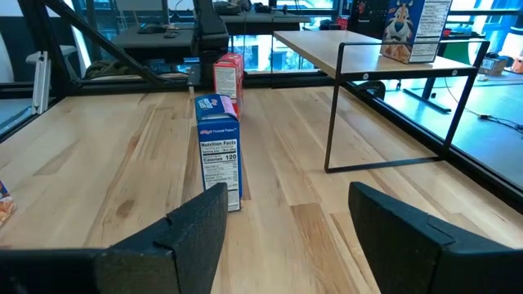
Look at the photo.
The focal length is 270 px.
How far sideways must you move the gripper to be aligned with the blue cereal box seen at [216, 119]?
Options: 5.9 cm left | 5.9 cm right
Answer: 5.9 cm left
Tell me how to nudge the arm so it's aiming right at the orange box seen at [227, 65].
Options: 8.0 cm right / 2.6 cm up | 8.0 cm right / 2.6 cm down | 8.0 cm left / 2.6 cm down | 8.0 cm left / 2.6 cm up
Answer: 8.0 cm left / 2.6 cm up
Determine if the end effector, advanced 30 cm along its pointing direction, would still be short of the orange box seen at [227, 65].
Options: Yes | No
Answer: Yes
What distance separates the blue cereal box seen at [216, 119] from the camera?
Options: 17.6 cm | 12.1 cm | 25.6 cm
Answer: 25.6 cm
